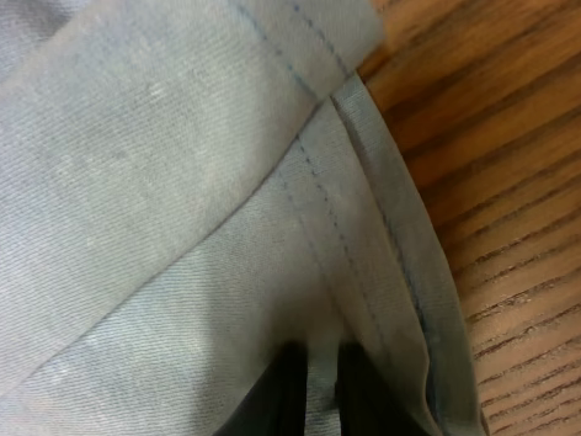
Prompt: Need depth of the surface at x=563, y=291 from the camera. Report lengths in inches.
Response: Looks like 3.2 inches.

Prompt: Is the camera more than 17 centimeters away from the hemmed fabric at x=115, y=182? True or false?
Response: false

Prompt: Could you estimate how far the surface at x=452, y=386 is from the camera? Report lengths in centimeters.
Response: Around 9.0 centimeters.

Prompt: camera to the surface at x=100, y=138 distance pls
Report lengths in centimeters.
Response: Approximately 8.2 centimeters.

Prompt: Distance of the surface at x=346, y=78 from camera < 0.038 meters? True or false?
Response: false

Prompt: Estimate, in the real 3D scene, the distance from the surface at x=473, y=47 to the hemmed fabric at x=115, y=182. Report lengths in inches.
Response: roughly 3.0 inches

